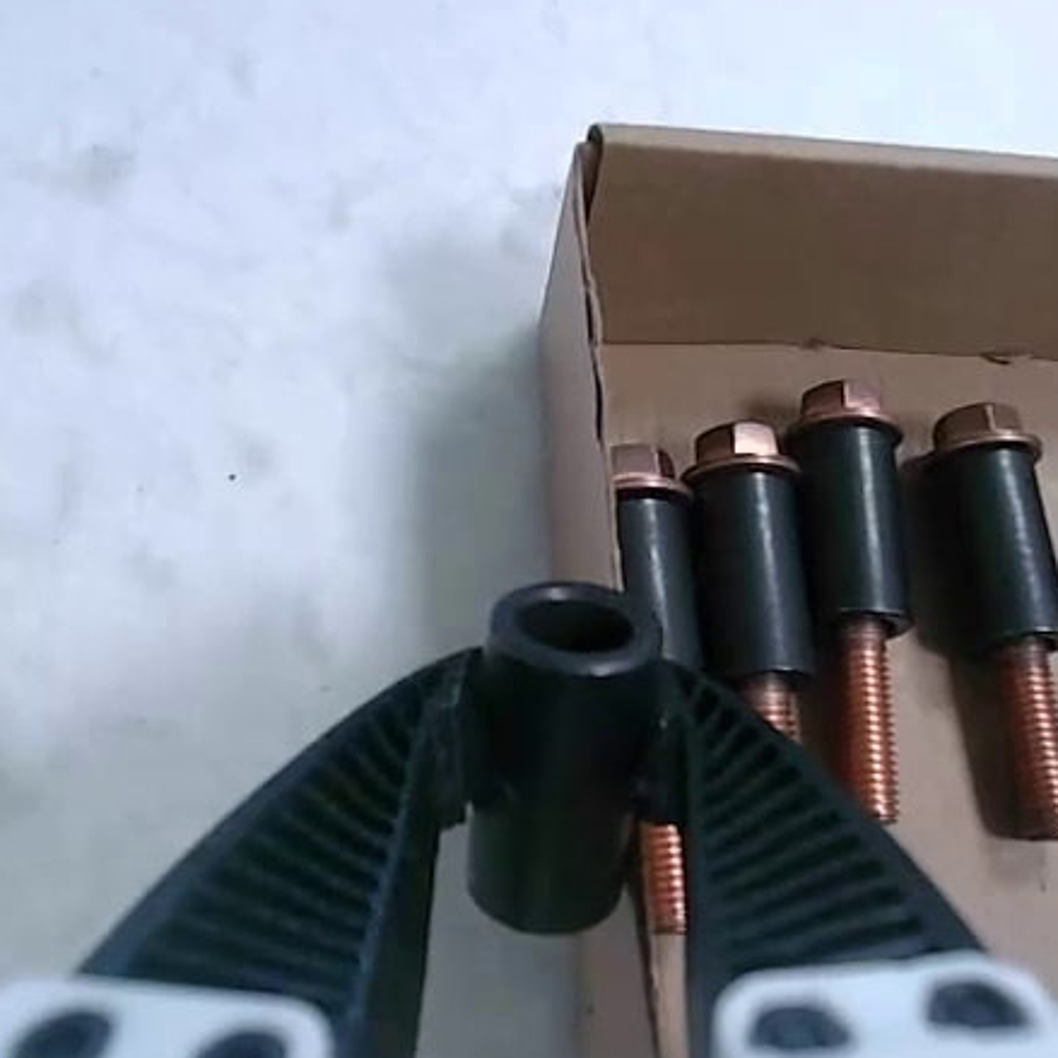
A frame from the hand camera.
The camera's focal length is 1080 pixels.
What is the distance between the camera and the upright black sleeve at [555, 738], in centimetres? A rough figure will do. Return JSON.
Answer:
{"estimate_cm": 12}
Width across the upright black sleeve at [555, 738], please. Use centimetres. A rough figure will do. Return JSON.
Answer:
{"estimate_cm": 2}
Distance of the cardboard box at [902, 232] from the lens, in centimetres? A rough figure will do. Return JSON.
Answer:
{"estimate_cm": 19}
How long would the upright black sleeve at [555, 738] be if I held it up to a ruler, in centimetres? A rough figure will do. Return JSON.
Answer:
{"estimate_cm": 4}
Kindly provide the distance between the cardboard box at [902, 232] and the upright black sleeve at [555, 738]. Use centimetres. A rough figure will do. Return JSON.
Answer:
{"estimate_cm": 12}
